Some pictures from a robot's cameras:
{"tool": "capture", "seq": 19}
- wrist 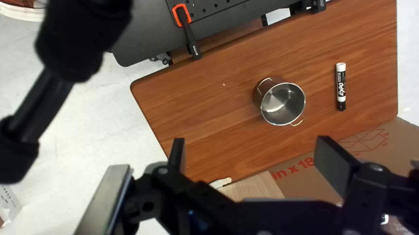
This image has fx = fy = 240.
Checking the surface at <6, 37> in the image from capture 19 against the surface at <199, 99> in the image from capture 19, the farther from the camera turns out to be the surface at <6, 37> in the image from capture 19.
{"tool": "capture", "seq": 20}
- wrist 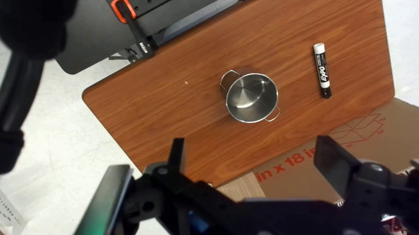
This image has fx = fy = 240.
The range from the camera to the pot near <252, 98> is 51 centimeters.
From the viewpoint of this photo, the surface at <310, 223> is 8 centimeters away.
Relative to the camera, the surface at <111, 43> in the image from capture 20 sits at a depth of 44 centimeters.
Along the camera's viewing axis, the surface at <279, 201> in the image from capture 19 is 10 centimeters out.
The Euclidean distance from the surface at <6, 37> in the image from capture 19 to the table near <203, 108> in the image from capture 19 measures 114 centimeters.
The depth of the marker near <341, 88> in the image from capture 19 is 59 centimeters.
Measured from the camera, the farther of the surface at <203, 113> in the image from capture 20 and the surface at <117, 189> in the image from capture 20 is the surface at <203, 113> in the image from capture 20.
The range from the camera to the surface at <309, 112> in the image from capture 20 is 56 centimeters.
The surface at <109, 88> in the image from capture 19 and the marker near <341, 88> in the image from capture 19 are 111 centimeters apart.
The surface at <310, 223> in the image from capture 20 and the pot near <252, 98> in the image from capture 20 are 44 centimeters apart.
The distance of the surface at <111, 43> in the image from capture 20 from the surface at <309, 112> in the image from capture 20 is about 45 centimeters.
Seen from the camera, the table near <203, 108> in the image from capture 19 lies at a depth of 55 centimeters.
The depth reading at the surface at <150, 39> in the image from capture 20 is 46 centimeters.
